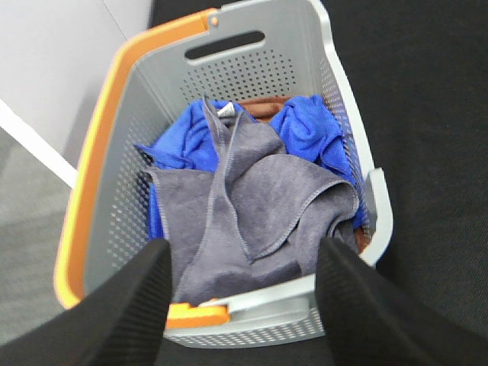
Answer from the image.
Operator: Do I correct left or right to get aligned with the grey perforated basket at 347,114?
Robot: right
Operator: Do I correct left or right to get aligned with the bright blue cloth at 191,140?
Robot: left
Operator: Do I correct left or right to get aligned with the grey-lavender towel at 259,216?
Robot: right
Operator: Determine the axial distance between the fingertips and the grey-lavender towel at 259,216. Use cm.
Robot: 24.0
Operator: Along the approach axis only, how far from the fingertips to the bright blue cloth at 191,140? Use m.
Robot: 0.382
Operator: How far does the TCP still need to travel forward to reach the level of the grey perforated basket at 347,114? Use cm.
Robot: 25.4
